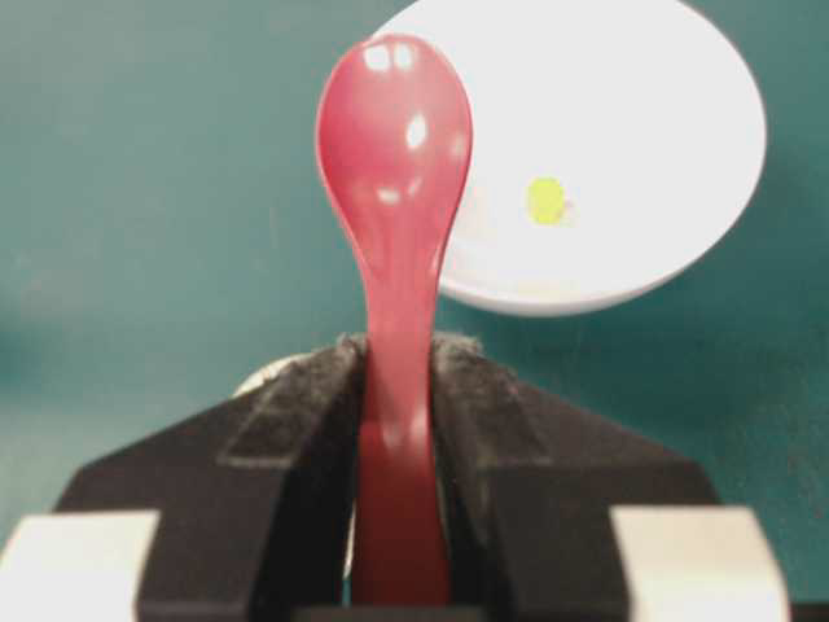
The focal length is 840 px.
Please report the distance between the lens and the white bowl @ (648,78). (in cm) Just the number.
34

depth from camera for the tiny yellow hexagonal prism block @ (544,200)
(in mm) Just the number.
336

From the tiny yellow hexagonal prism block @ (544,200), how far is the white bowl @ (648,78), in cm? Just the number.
6

